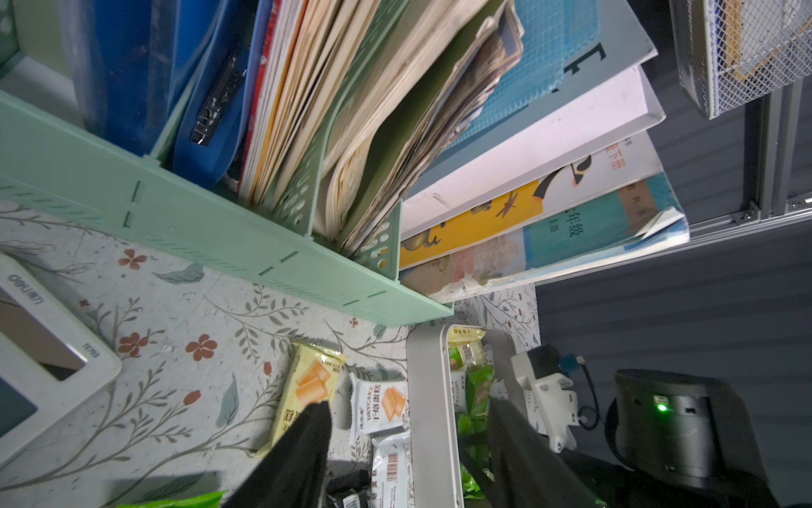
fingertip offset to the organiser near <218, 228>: 4.3 inches to the left, 1.0 inches up, 3.6 inches forward
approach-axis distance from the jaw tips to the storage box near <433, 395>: 5.7 inches
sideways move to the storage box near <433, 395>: 1.2 inches to the right
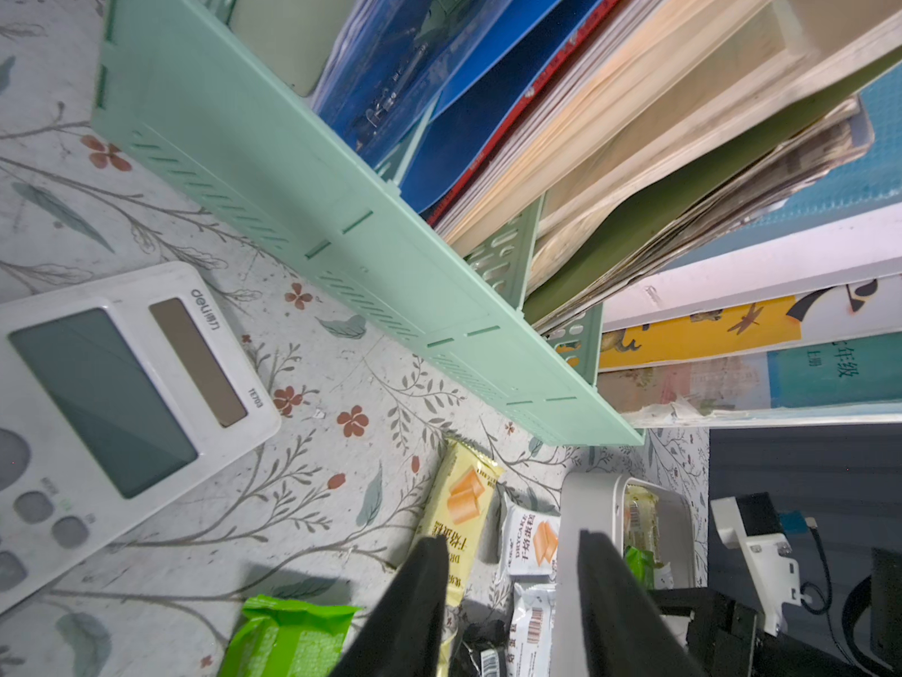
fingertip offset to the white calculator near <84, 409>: 5.5 inches to the left, 0.5 inches up, 1.6 inches forward
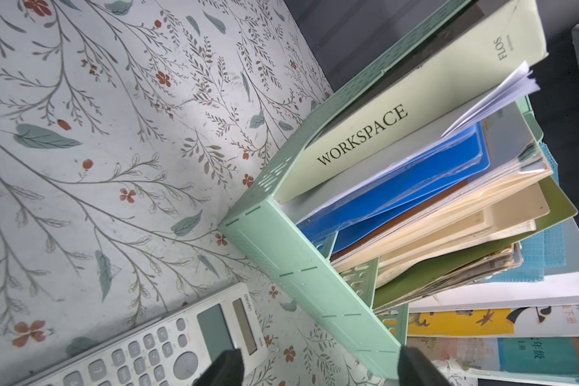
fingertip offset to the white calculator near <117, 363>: 5.4 inches to the left, 2.7 inches down, 1.8 inches forward
